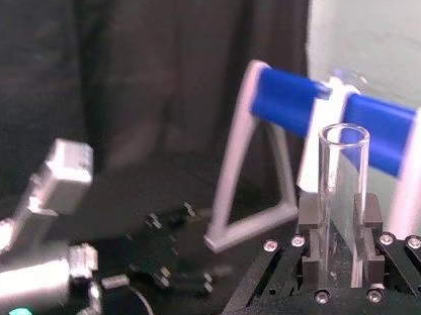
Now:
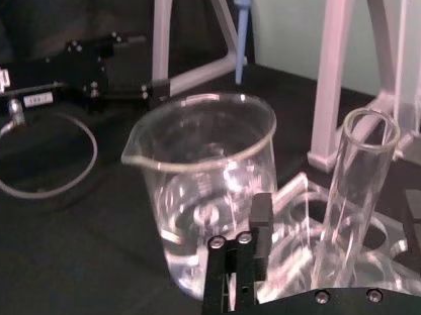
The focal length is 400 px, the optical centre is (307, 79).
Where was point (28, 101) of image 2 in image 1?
[105, 282]
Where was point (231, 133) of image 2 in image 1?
out of view
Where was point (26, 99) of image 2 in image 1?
[104, 280]
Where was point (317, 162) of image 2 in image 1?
out of view
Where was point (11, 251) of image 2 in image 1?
out of view
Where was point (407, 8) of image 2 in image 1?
out of view
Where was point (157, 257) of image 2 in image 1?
out of view
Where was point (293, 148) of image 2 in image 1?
out of view
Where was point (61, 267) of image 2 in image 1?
out of view
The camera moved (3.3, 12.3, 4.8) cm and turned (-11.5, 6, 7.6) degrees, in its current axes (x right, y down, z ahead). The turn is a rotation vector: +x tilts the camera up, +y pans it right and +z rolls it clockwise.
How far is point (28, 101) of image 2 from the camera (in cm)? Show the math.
Match in image 1: (105, 282)
Lens distortion: small
Corrected for the turn = (105, 282) rotated by (11.5, -6, -7.6) degrees = (93, 223)
Disparity in y = 223 - 101 = 122 px
Pixels from centre = 223 - 79 = 144 px
Depth = (focal length * move down - pixels from centre * move ahead) / disparity = (400 * 12.3 - 144 * 4.8) / 122 = (4920 - 691.2) / 122 = 4228.8 / 122 = 34.7 cm
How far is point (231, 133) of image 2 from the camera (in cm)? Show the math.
Match in image 1: out of view, so can't triangulate
Depth by eye ~ 31.0 cm
